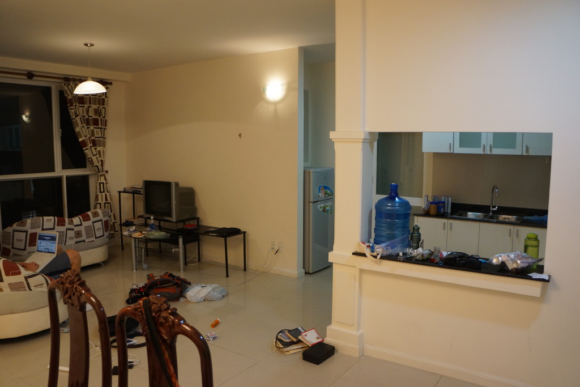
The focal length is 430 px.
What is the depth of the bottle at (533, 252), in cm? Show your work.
Edge pixels: (532, 232), (530, 271)
Real span ≈ 24.5 cm
Apparent span = sqrt((532 - 530)^2 + (271 - 232)^2) = 39 px
Depth = focal length * real span / apparent span = 430 * 24.5 / 39 = 270.1 cm
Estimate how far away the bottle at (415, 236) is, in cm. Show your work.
Edge pixels: (415, 223), (415, 249)
Real span ≈ 19.2 cm
Apparent span = 249 - 223 = 26 px
Depth = focal length * real span / apparent span = 430 * 19.2 / 26 = 317.5 cm
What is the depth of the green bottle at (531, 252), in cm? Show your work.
Edge pixels: (531, 232), (531, 272)
Real span ≈ 24.8 cm
Apparent span = 272 - 232 = 40 px
Depth = focal length * real span / apparent span = 430 * 24.8 / 40 = 266.6 cm
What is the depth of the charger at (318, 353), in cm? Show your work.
Edge pixels: (305, 361), (331, 344)
Real span ≈ 22.6 cm
Apparent span = sqrt((331 - 305)^2 + (361 - 344)^2) = 31 px
Depth = focal length * real span / apparent span = 430 * 22.6 / 31 = 313.5 cm
